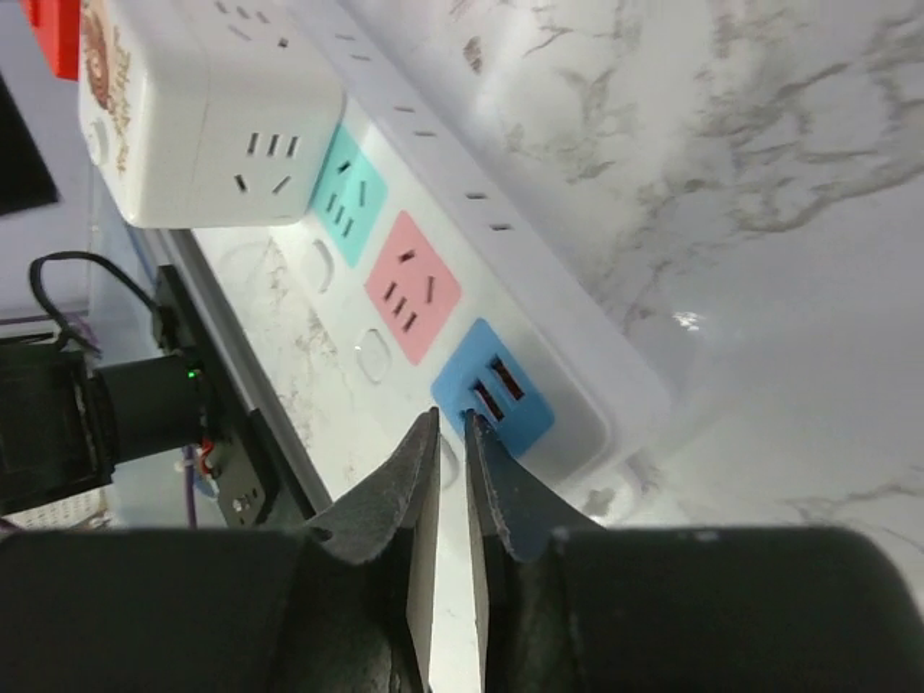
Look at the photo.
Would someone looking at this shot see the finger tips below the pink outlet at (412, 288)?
Yes.
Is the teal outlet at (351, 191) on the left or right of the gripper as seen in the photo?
Should be left.
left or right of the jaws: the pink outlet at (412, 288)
Pretty sure it's left.
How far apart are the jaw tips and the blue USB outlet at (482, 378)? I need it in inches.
About 0.6 in straight-line.
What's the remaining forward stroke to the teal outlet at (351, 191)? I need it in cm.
Around 7.3 cm to go.
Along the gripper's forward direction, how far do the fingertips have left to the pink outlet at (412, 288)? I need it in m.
Something like 0.039 m.
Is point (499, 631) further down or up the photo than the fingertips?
Point (499, 631) is further down in the photo.
